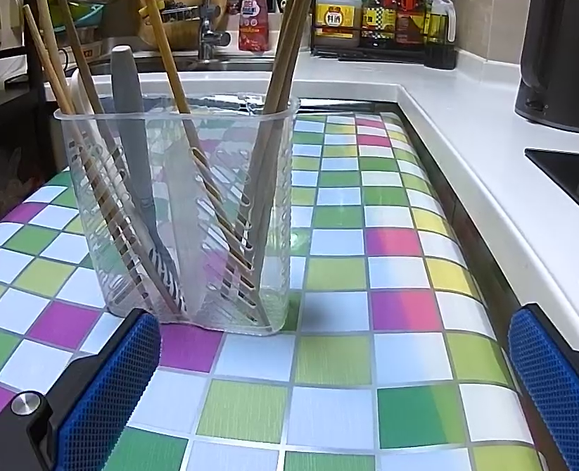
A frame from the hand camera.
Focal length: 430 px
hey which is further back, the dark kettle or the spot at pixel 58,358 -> the dark kettle
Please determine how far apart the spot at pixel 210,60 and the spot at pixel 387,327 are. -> ~1102 mm
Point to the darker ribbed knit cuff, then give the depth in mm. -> I can't answer that: there isn't a darker ribbed knit cuff in the photo.
